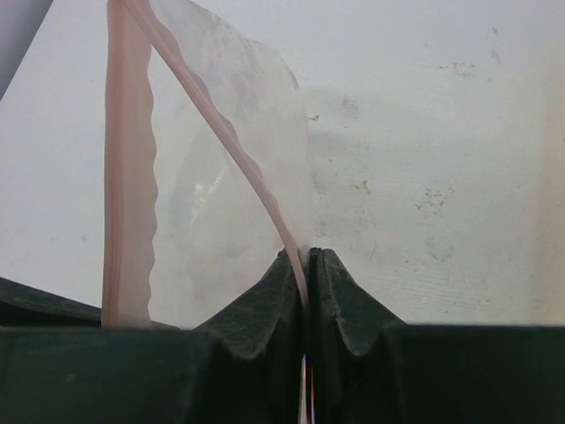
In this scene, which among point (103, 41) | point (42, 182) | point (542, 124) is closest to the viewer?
point (542, 124)

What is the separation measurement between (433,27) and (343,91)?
120 mm

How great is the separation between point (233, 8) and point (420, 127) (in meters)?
0.293

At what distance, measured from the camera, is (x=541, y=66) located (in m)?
0.397

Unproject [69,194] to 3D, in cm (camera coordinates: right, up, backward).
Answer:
(-24.5, 2.0, -52.1)

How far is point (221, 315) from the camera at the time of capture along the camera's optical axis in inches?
3.48

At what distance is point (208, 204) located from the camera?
1.470ft

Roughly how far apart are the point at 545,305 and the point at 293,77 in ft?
1.100

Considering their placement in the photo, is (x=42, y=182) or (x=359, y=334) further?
(x=42, y=182)

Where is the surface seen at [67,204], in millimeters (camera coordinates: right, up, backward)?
(-245, 8, -517)

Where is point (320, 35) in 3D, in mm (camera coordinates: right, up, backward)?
(44, 202, -490)

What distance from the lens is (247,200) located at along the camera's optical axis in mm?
437

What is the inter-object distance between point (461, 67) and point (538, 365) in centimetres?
45.3

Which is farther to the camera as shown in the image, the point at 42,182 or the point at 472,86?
the point at 42,182

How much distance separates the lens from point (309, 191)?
0.424m

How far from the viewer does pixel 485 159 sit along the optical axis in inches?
15.14

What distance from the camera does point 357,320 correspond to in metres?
0.083

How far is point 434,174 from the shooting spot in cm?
39.5

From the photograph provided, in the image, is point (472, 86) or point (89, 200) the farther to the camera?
point (89, 200)

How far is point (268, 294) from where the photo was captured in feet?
0.325

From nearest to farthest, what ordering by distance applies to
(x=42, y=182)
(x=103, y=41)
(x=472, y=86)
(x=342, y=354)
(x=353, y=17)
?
(x=342, y=354), (x=472, y=86), (x=353, y=17), (x=42, y=182), (x=103, y=41)

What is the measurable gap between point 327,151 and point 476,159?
0.470 feet

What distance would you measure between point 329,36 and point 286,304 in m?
0.451
